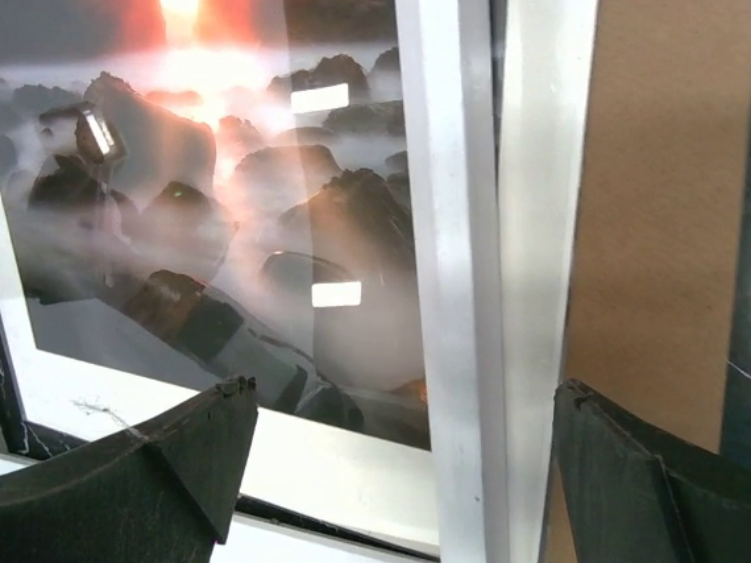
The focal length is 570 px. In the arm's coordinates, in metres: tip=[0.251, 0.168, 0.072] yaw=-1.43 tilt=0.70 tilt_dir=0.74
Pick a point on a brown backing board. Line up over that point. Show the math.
Brown backing board: at (652, 282)
Going straight down, the gripper lands at: (454, 345)
Offset right in the image: about 0.056 m
Offset up in the image: about 0.021 m
Image right, in the arm's axes = (cos(yaw), sin(yaw)) = (cos(-1.43), sin(-1.43)) = (0.140, -0.990)
Image up, in the arm's axes = (-sin(yaw), cos(yaw)) = (0.990, 0.140)
Move = offset right * image right + offset up * image up = 0.056 * (0.140, -0.990) + 0.021 * (0.990, 0.140) = (0.029, -0.053) m
Target = tip + move = (0.251, 0.168) + (0.029, -0.053) = (0.280, 0.115) m
Length of the move = sqrt(0.029^2 + (-0.053)^2) = 0.060 m
Already lined up (within 0.02 m)? 0.060 >= 0.02, so no
